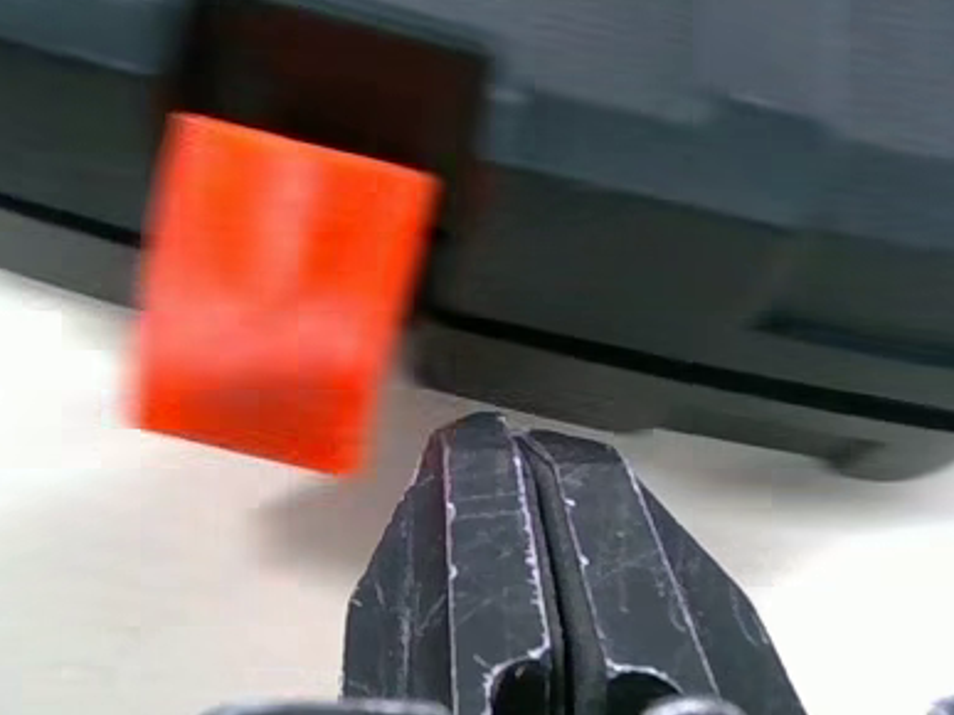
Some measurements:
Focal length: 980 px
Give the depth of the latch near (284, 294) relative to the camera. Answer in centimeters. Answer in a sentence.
The estimated depth of the latch near (284, 294) from the camera is 9.6cm.
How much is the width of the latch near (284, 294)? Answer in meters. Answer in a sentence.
The true width of the latch near (284, 294) is 0.026m.
